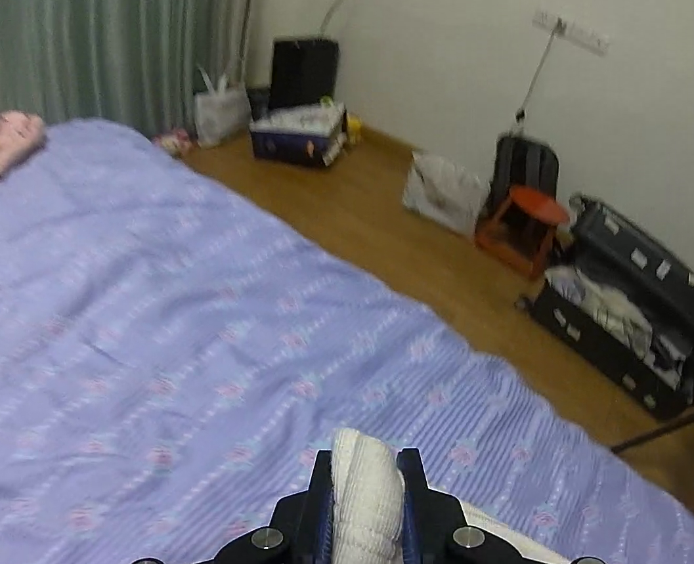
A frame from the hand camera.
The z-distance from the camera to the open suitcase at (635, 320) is 1.038 metres.
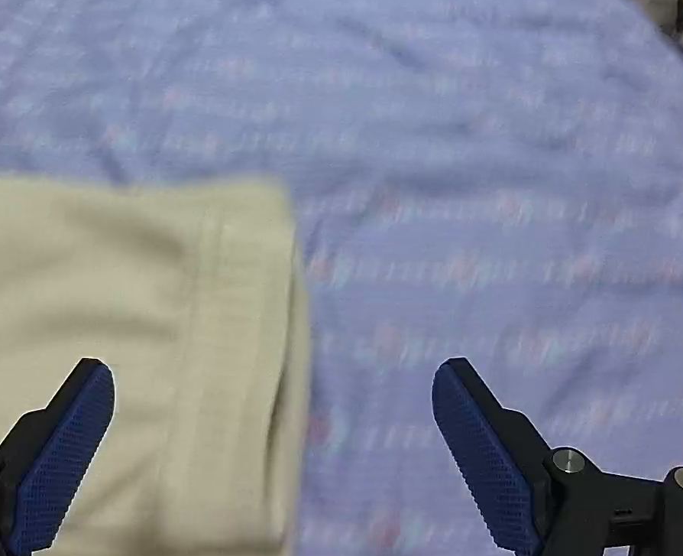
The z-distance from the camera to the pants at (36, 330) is 0.226 metres.
